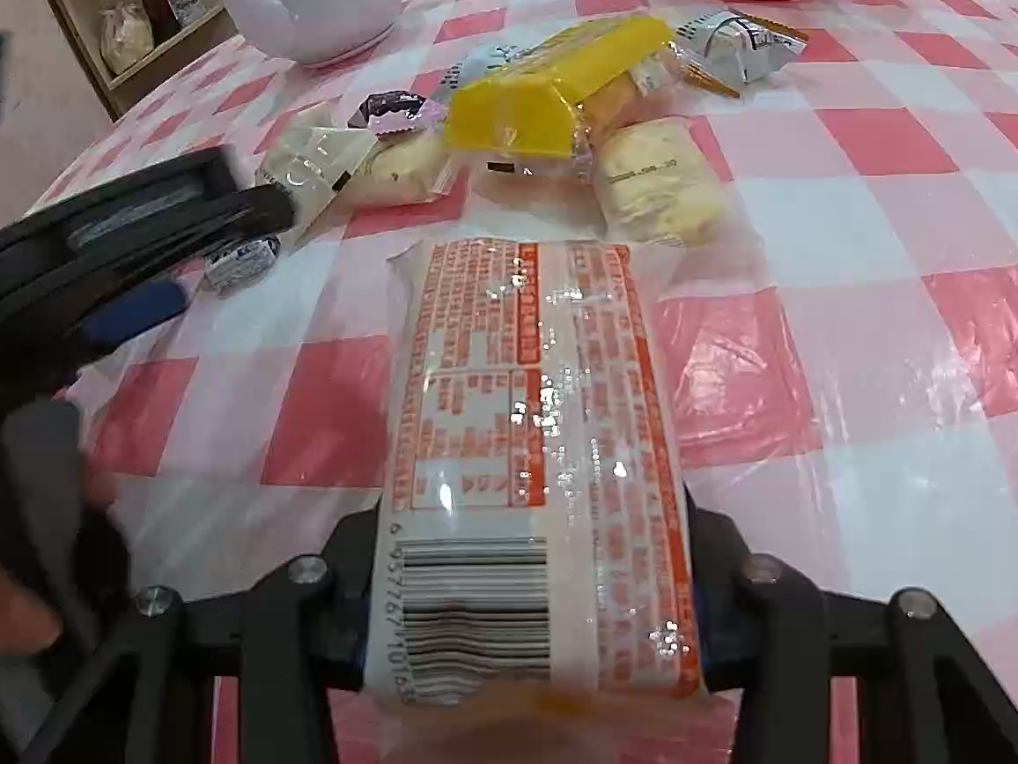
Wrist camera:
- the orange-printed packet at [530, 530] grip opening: 4.9 cm
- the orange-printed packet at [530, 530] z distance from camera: 7.8 cm
